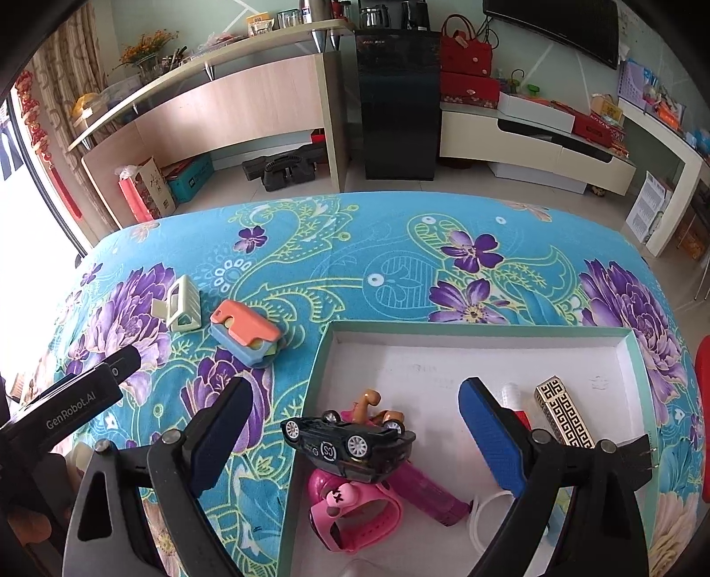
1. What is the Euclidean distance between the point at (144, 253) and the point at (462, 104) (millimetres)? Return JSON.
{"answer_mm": 1350}
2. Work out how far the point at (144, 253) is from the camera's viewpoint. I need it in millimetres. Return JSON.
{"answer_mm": 329}
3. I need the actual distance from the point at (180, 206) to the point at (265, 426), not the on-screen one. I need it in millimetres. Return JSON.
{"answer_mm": 1567}
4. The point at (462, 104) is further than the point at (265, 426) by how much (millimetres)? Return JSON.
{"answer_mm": 760}
